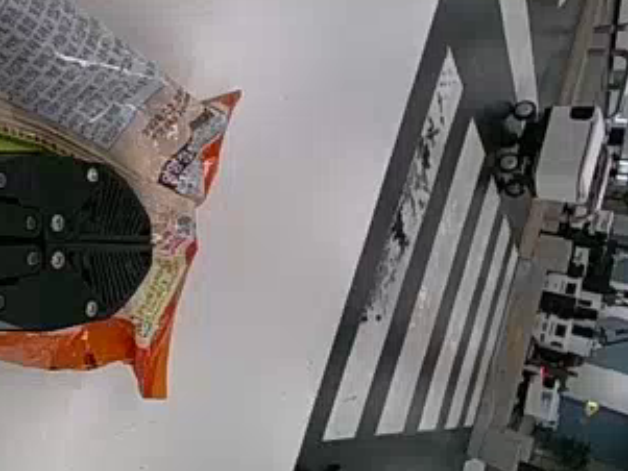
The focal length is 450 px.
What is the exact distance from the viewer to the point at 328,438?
2166mm

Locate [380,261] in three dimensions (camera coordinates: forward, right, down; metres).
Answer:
(2.295, 0.330, 0.131)

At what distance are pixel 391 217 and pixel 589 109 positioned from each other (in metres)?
2.62

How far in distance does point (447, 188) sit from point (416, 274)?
61.1cm

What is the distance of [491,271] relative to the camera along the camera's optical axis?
4.39 meters

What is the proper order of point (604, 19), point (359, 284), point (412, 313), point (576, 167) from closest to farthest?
point (359, 284), point (412, 313), point (576, 167), point (604, 19)

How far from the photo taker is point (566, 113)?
3.97m

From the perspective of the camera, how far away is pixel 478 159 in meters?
3.41

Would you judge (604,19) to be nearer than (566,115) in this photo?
No

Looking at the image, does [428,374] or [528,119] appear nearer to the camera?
[428,374]

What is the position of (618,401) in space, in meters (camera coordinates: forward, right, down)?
(12.134, 7.905, 4.326)

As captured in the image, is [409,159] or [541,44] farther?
[541,44]

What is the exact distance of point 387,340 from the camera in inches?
100.20

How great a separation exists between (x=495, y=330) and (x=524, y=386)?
2361mm

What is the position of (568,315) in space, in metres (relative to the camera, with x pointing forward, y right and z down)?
(8.154, 4.449, 1.413)

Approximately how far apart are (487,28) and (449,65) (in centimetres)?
69.1

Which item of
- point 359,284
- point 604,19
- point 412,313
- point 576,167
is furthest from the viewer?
point 604,19

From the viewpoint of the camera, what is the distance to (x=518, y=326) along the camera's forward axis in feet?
20.44

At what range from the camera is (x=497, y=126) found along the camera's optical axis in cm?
368.1

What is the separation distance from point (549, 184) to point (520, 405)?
13.319 ft

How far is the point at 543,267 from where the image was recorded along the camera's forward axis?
6.13m

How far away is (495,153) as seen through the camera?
12.287 ft

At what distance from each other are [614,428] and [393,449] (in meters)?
12.03
